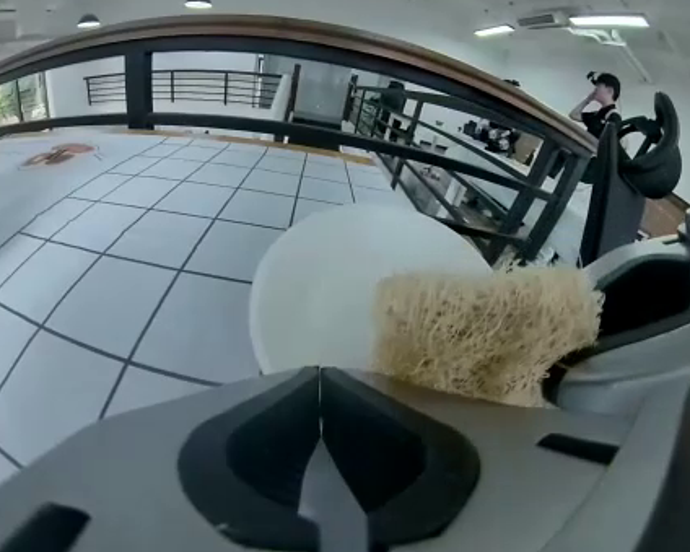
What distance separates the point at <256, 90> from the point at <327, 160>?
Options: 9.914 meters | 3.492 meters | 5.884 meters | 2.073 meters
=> 5.884 meters
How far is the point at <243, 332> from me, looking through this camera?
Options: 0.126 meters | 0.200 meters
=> 0.126 meters
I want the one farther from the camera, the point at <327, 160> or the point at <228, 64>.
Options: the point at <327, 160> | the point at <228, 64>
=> the point at <228, 64>
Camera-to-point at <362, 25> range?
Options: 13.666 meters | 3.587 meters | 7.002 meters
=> 3.587 meters
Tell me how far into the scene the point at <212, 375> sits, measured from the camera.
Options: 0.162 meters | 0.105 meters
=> 0.105 meters
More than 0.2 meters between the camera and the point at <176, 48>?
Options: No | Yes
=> Yes
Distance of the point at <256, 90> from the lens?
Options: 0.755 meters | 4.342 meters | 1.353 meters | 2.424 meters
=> 4.342 meters
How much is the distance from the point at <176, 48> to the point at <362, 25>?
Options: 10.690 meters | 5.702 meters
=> 5.702 meters
